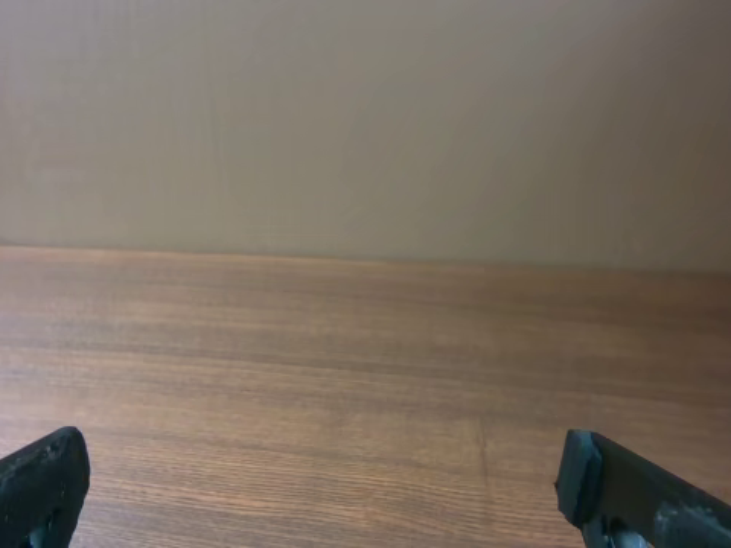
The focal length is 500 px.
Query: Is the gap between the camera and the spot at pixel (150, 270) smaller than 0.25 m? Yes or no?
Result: No.
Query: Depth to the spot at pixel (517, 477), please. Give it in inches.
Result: Approx. 12.9 in.
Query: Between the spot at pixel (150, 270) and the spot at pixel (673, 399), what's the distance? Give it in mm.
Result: Approx. 555 mm.
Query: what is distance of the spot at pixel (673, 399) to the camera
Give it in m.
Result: Approx. 0.405 m.
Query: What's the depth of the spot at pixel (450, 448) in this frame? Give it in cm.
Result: Approx. 35.0 cm.
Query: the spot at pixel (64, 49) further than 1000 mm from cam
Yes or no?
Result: No.
